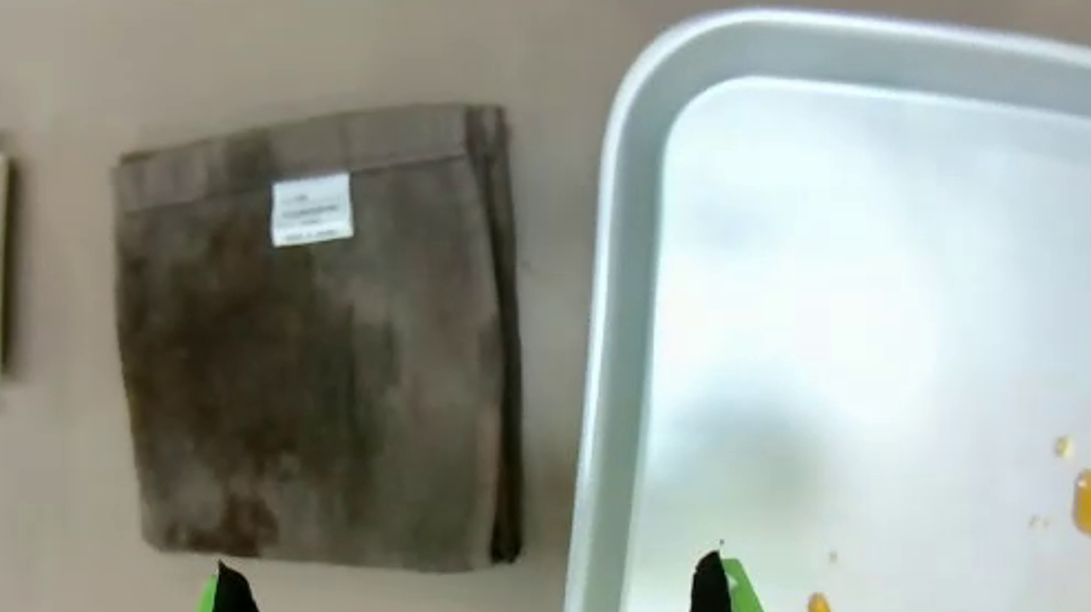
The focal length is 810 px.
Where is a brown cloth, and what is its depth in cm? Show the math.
Position in the image: (321, 336)
Endpoints: (308, 121), (328, 562)
Apparent size = √((328 - 308)² + (562 - 121)²) = 441 px
Physical size ≈ 16.2 cm
Distance = focal length · physical size / apparent size = 810 · 16.2 / 441 = 29.8 cm
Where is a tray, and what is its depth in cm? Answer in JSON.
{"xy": [840, 350], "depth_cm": 23.9}
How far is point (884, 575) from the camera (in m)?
0.236
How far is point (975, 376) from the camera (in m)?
0.224
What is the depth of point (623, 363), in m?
0.246
